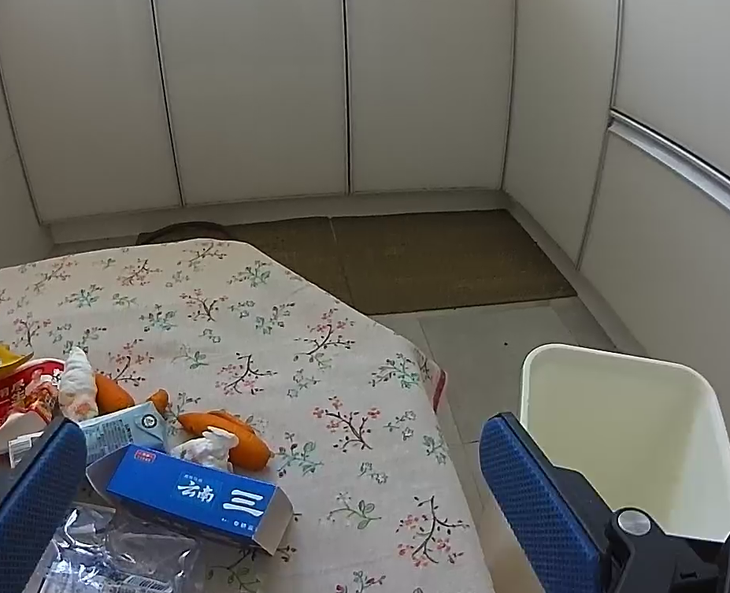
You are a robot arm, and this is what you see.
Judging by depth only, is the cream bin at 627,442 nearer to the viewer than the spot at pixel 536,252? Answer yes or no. Yes
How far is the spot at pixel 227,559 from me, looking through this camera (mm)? 277
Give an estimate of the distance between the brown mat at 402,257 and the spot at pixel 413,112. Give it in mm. 333
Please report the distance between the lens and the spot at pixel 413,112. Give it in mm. 1044
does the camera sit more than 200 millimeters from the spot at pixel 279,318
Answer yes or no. Yes
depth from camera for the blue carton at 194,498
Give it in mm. 257
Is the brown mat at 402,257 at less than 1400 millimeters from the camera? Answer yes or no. Yes
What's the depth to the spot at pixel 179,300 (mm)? 491
